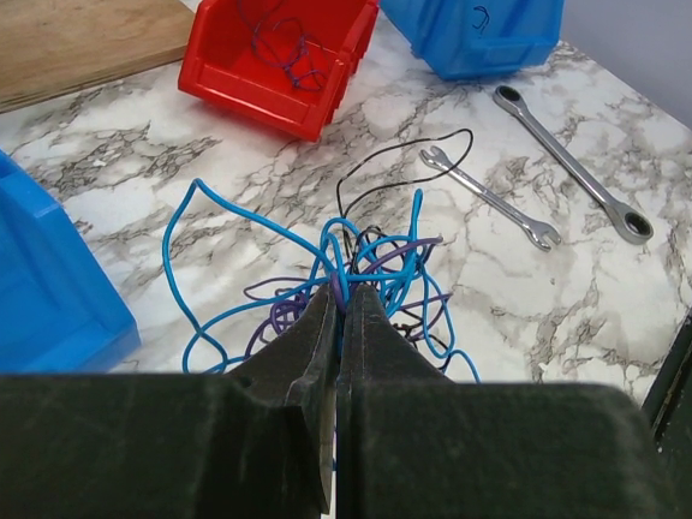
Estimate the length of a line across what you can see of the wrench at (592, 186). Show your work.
Real span ≈ 22.7 cm
Opposite edges: (496, 89), (646, 240)
Apparent span = √((646 − 496)² + (240 − 89)²) = 213 px
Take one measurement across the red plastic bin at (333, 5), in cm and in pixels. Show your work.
Real span ≈ 12.8 cm
Opposite edges: (199, 6), (354, 70)
Apparent span = √((354 − 199)² + (70 − 6)²) = 168 px
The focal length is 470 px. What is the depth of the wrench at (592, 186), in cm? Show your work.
Distance from the camera = focal length × real span ÷ apparent span = 470 × 22.7 ÷ 213 = 50.1 cm
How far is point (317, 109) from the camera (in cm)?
37.0
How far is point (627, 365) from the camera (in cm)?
36.7
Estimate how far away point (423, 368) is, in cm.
8.2
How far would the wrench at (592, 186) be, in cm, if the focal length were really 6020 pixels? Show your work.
Distance from the camera = focal length × real span ÷ apparent span = 6020 × 22.7 ÷ 213 = 641.6 cm
